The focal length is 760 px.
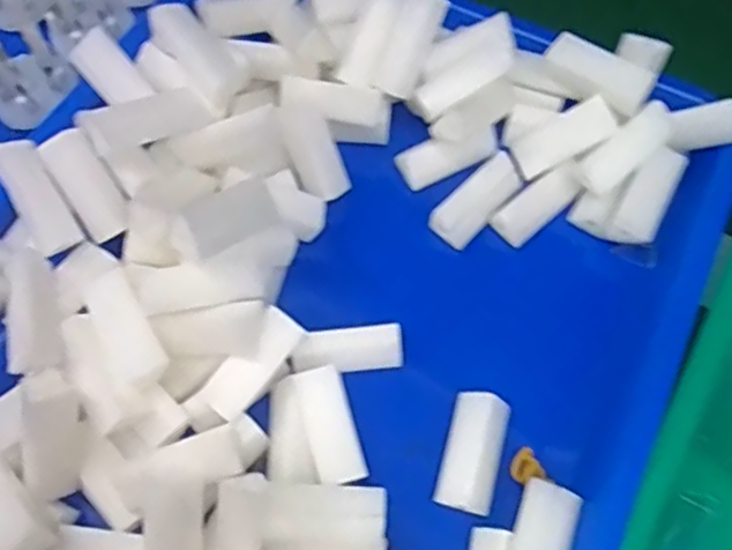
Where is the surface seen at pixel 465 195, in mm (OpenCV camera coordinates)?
(45, -35, 338)

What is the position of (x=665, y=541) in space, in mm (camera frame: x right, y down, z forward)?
(115, 102, 291)

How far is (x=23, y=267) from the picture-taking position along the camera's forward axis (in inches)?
11.49

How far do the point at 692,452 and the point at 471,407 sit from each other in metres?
0.087

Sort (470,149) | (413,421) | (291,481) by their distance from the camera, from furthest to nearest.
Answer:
(470,149) > (413,421) > (291,481)

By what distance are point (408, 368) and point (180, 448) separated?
0.332 feet

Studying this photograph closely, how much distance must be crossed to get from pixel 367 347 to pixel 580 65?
0.514ft

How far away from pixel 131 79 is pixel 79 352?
0.125m

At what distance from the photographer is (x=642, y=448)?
0.939ft

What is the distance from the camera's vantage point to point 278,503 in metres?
0.278

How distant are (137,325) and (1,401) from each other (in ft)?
0.186

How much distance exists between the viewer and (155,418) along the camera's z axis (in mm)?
289

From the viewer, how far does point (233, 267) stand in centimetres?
29.2

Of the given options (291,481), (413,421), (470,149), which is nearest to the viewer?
(291,481)

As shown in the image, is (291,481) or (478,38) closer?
(291,481)

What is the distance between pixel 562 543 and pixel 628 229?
0.134m

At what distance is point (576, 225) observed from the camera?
345mm

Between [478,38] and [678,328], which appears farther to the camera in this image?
[478,38]

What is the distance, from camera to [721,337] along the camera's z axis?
30.8cm

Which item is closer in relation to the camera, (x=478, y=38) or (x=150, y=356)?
(x=150, y=356)

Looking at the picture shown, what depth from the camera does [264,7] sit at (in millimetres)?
354

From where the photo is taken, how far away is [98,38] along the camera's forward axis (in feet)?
1.028

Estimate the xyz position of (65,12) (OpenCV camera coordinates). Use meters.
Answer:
(-0.134, -0.117, 0.337)
